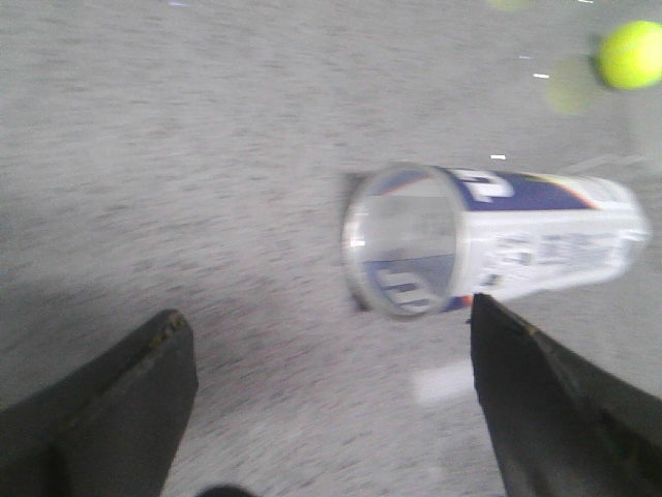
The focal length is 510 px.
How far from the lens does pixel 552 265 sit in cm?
25.9

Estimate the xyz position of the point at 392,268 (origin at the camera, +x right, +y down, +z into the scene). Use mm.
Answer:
(33, 24, 279)

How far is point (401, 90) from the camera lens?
0.33 m

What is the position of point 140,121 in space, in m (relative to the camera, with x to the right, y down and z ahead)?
(-0.082, -0.044, 0.217)

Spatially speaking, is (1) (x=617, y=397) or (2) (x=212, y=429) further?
(2) (x=212, y=429)

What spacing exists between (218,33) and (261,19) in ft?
0.10

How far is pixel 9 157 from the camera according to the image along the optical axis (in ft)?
0.60

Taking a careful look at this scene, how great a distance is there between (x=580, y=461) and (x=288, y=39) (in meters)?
0.26

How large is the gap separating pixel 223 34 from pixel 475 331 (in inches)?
7.96

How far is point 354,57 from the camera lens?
0.31m

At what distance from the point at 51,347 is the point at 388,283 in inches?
6.34

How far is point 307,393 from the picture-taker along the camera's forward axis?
23.4 cm

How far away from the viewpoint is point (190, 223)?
0.22 metres

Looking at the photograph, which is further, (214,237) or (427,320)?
(427,320)

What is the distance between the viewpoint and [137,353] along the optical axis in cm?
8.9

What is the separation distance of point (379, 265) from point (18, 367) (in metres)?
0.17

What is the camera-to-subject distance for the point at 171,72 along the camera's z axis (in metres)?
0.23

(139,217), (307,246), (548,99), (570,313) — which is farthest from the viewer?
(548,99)

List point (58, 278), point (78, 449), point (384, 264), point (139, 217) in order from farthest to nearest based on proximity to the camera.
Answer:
1. point (384, 264)
2. point (139, 217)
3. point (58, 278)
4. point (78, 449)

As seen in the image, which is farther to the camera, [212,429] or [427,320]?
[427,320]

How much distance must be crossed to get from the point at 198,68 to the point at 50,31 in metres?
0.06

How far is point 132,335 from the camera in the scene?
9.6cm

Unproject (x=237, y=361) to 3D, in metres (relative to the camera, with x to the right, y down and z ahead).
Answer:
(-0.040, 0.058, 0.217)
